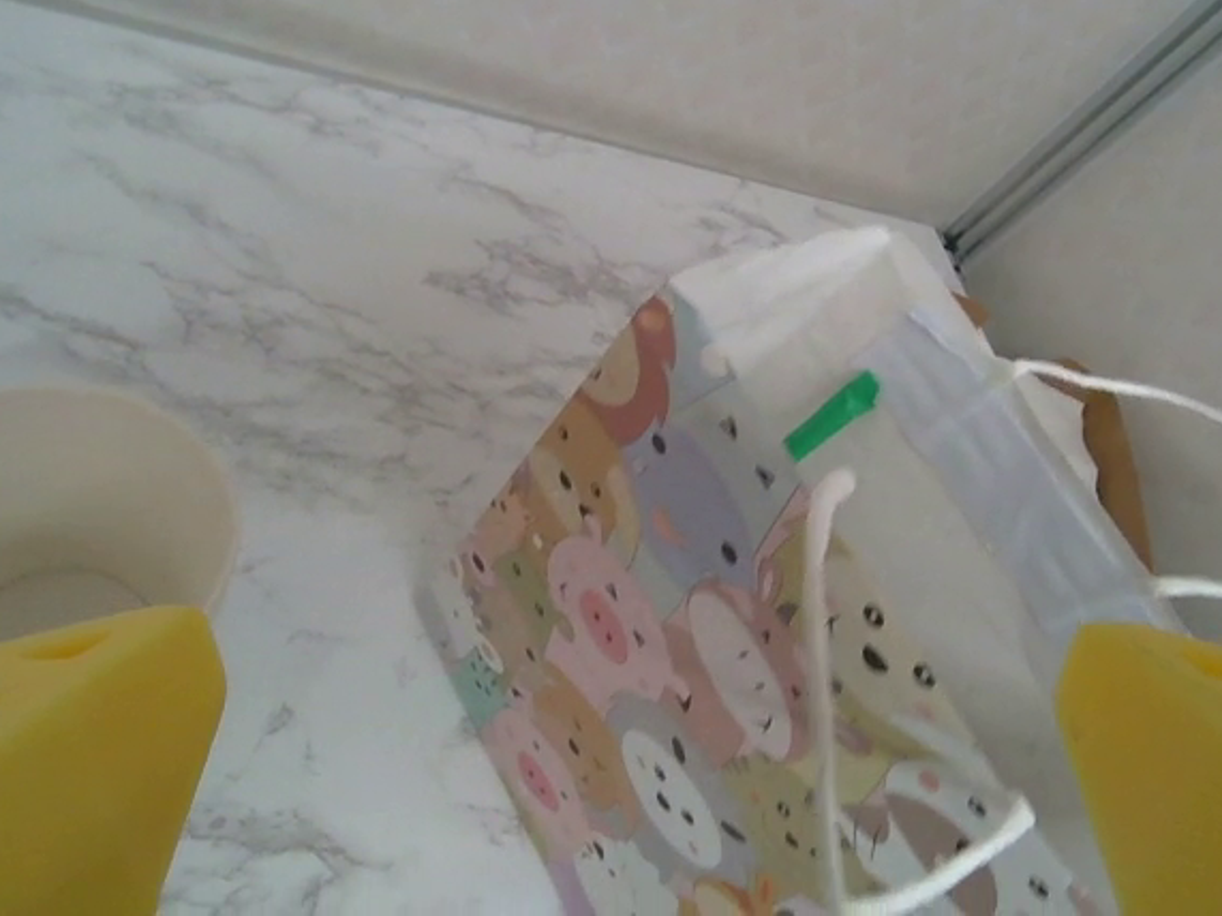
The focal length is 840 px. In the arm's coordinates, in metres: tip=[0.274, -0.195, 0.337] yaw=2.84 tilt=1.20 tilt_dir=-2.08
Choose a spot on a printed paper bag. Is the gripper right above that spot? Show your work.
Printed paper bag: at (658, 681)
Spot straight below the gripper: (254, 900)
Gap right in the picture ≈ 0.088 m
Gap up in the picture ≈ 0.056 m
Picture right, in the arm's axes = (cos(yaw), sin(yaw)) = (cos(2.84), sin(2.84)) = (-0.955, 0.297)
Picture up, in the arm's axes = (-sin(yaw), cos(yaw)) = (-0.297, -0.955)
Move = gap right × picture right + gap up × picture up = 0.088 × (-0.955, 0.297) + 0.056 × (-0.297, -0.955) = (-0.101, -0.027) m
New position = tip + move = (0.274, -0.195) + (-0.101, -0.027) = (0.173, -0.222) m
Length of the move = √((-0.101)² + (-0.027)²) = 0.105 m
Lined up (within 0.02 m)? 0.105 ≥ 0.02, so no
